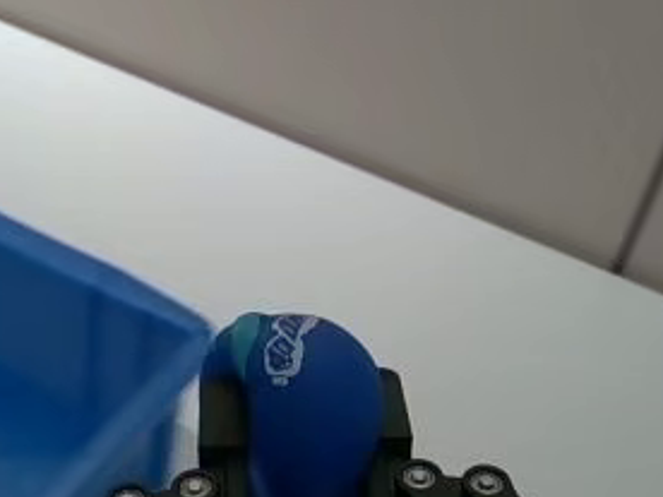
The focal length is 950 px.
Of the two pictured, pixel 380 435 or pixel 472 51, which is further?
pixel 472 51

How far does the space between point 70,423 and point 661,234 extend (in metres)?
0.332

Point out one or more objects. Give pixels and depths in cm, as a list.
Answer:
- blue rounded toy [301, 438]: 15.7 cm

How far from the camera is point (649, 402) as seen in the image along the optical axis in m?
0.472

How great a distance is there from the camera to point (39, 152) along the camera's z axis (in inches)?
21.37

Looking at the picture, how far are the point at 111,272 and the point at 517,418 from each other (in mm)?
203

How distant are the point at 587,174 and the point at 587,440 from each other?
15.7 centimetres

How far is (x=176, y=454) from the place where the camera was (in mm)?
390

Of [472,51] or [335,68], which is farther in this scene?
[335,68]

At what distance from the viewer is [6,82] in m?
0.592

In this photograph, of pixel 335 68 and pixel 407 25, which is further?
pixel 335 68

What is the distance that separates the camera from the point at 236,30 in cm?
58.6

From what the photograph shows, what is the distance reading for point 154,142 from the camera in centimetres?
56.8

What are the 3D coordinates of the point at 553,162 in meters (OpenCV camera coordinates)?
(0.124, -0.049, 0.538)

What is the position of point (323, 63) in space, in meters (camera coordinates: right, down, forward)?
(-0.005, -0.113, 0.572)

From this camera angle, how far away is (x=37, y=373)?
0.396m

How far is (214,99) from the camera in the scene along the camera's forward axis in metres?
0.618

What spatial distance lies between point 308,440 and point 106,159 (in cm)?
41.9
